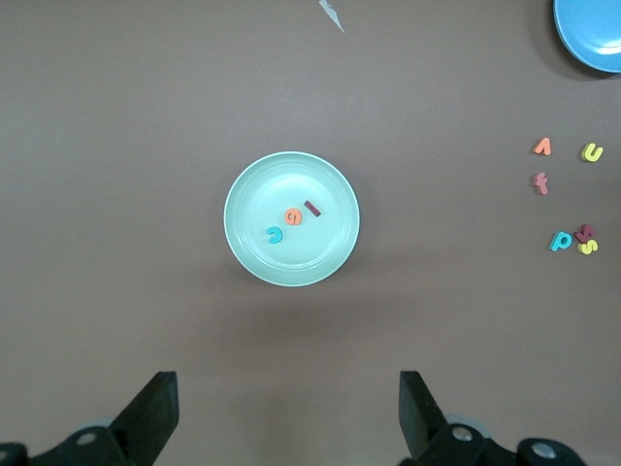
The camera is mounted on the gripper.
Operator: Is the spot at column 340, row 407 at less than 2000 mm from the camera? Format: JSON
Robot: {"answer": true}
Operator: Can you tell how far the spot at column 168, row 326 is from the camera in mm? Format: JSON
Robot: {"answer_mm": 600}
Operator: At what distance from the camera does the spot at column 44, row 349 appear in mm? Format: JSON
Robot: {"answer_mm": 604}
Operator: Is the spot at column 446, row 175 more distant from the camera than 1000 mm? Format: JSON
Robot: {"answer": false}
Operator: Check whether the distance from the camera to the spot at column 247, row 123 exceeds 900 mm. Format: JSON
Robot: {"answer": false}
